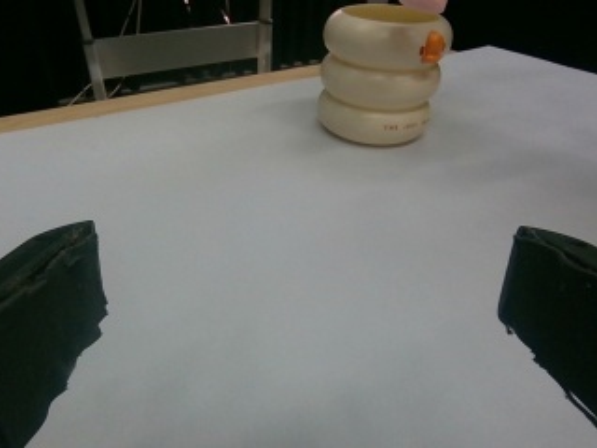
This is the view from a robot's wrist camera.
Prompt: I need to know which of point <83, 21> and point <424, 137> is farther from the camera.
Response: point <83, 21>

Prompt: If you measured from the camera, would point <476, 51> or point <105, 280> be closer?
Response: point <105, 280>

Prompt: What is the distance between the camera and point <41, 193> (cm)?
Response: 27.7

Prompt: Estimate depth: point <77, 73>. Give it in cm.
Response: 156.8

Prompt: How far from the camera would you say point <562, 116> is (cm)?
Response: 44.3

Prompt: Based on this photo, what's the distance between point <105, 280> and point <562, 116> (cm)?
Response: 46.4

